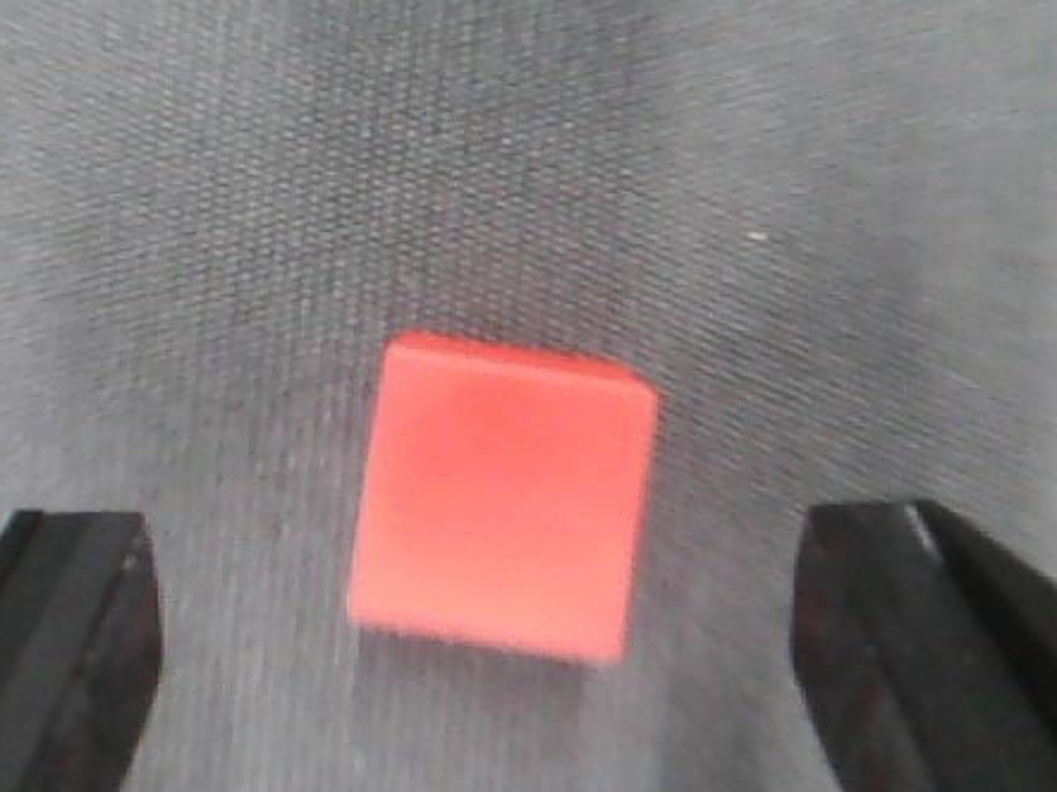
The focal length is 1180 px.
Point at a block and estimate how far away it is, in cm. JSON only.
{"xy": [503, 494], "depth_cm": 14.8}
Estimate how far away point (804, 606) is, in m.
0.11
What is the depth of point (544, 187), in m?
0.18
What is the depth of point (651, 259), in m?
0.18
